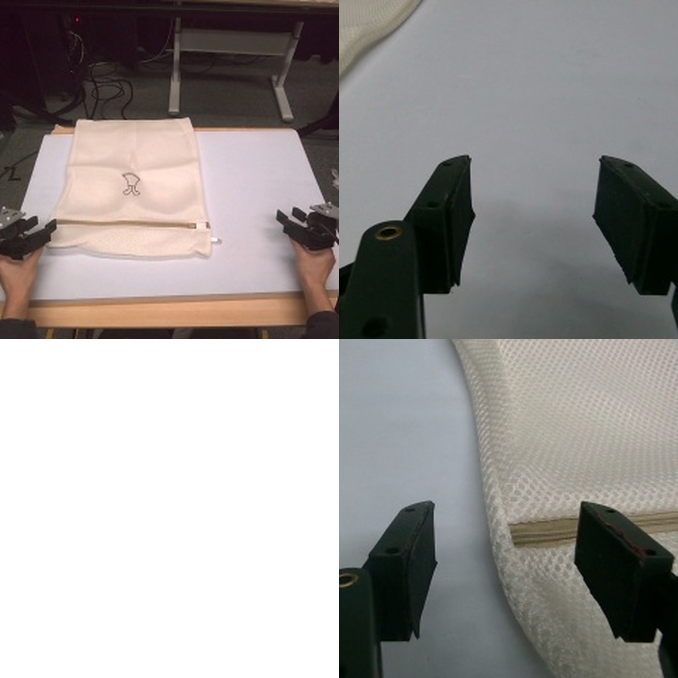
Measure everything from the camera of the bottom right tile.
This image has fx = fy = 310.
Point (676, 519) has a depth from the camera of 16.3 centimetres.
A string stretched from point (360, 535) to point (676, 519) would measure 15.2 centimetres.
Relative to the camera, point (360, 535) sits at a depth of 12.4 centimetres.
